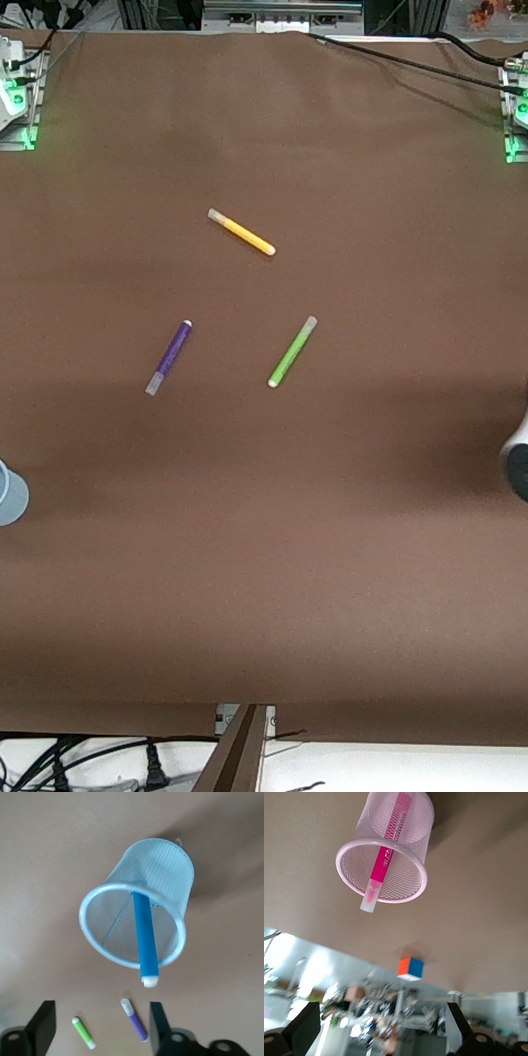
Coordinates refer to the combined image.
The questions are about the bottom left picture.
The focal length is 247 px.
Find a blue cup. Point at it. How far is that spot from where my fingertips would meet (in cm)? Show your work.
Where the fingertips would meet: pixel (104, 1013), depth ≈ 16.4 cm
Blue cup: pixel (107, 907), depth ≈ 24.4 cm
Forward = object depth - fingertip depth = 24.4 - 16.4 = 8.0 cm
Right of the fingertips ≈ -0.2 cm
Down from the fingertips ≈ -7.6 cm
Straight-line distance = √(forward² + right² + down²) = √(8.0² + (-0.2)² + (-7.6)²) = 11.0 cm
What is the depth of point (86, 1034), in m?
0.612
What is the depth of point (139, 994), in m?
0.432
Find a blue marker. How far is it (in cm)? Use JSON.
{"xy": [145, 938], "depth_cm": 21.4}
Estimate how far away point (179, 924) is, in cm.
18.0
